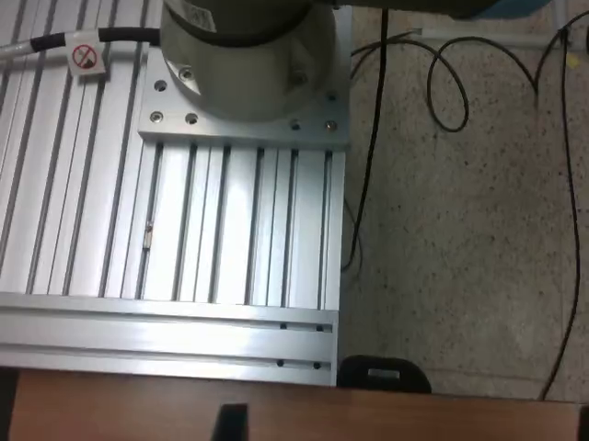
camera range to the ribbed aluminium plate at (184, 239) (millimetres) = 484
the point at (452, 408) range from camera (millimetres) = 488
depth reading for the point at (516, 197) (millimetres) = 1319
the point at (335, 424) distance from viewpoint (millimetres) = 488
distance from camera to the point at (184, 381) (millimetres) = 497
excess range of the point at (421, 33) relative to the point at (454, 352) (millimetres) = 214
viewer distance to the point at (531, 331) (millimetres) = 1235
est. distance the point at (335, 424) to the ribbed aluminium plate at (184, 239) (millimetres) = 206
